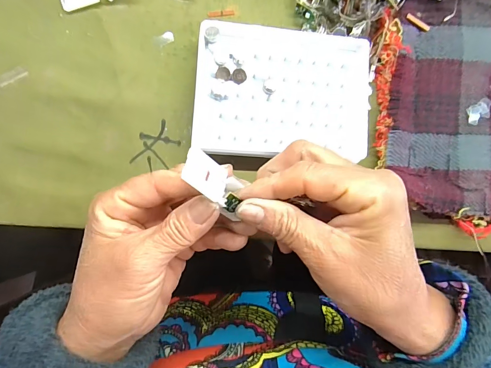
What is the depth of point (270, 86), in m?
0.246
